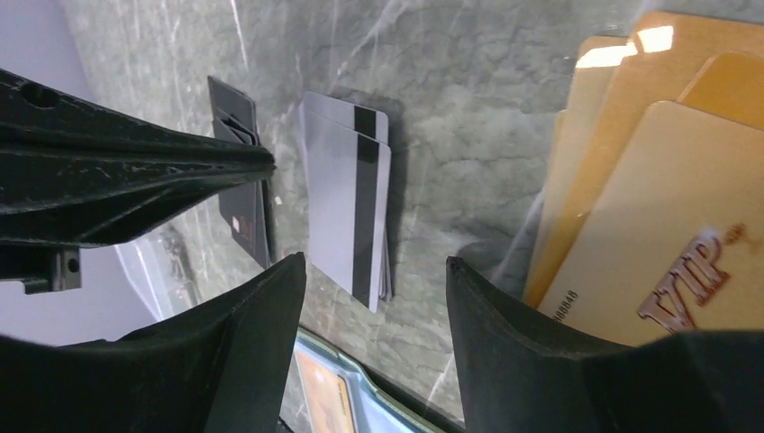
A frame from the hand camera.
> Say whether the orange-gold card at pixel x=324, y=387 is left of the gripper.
yep
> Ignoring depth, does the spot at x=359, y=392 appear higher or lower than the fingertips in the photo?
lower
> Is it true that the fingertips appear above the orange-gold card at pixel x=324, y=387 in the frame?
yep
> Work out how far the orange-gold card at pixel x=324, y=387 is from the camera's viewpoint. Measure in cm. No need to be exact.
roughly 26 centimeters
